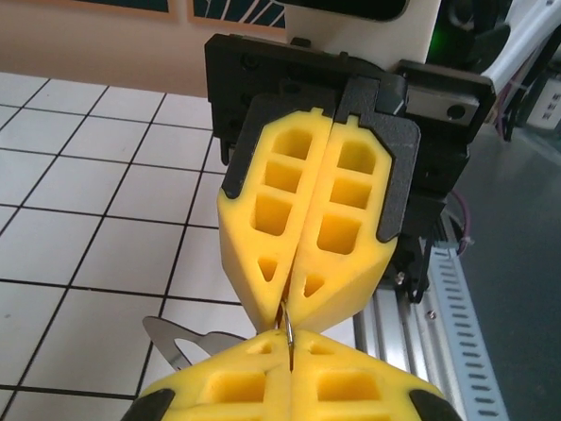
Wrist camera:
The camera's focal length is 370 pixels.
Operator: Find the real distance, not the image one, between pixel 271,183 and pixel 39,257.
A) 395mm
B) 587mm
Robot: A)
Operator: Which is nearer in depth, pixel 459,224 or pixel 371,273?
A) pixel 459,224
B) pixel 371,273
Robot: B)
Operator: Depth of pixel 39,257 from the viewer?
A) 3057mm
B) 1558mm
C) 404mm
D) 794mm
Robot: C)
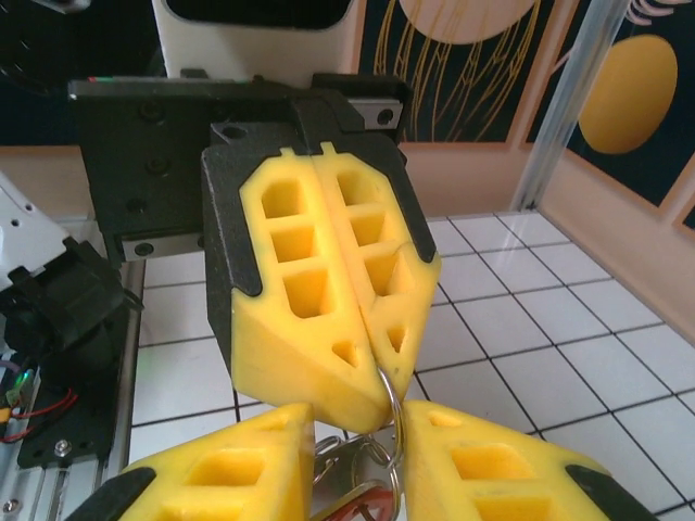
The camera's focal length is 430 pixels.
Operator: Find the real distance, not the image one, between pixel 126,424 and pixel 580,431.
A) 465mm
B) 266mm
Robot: A)
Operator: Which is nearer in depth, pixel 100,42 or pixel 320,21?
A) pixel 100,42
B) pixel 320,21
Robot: B)
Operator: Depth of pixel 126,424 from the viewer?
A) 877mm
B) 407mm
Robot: B)
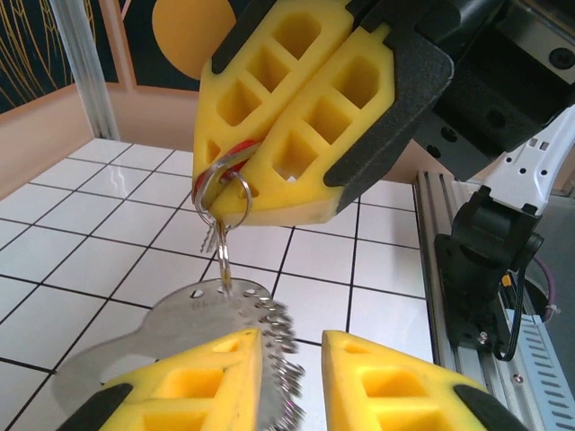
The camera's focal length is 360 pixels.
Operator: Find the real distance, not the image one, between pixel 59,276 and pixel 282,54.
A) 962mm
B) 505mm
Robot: B)
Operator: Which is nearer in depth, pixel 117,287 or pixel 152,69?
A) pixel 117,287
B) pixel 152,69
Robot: A)
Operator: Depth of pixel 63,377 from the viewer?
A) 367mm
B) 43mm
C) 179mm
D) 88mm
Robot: A)
